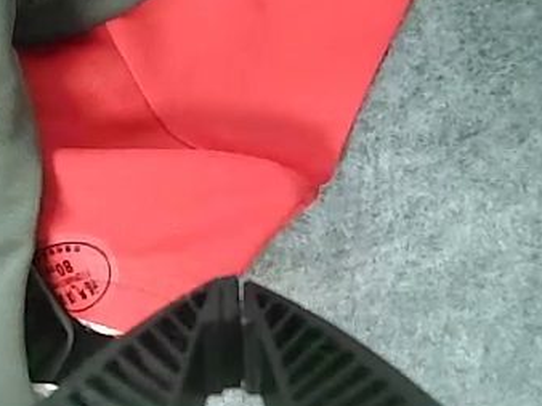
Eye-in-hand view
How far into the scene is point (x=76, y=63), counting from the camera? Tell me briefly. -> The camera sees point (x=76, y=63) at a depth of 0.22 m.
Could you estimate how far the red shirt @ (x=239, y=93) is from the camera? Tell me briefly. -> Seen from the camera, the red shirt @ (x=239, y=93) lies at a depth of 0.24 m.
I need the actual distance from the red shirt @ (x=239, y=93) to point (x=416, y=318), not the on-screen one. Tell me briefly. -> The red shirt @ (x=239, y=93) and point (x=416, y=318) are 0.10 m apart.
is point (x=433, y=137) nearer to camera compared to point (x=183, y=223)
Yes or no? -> No.
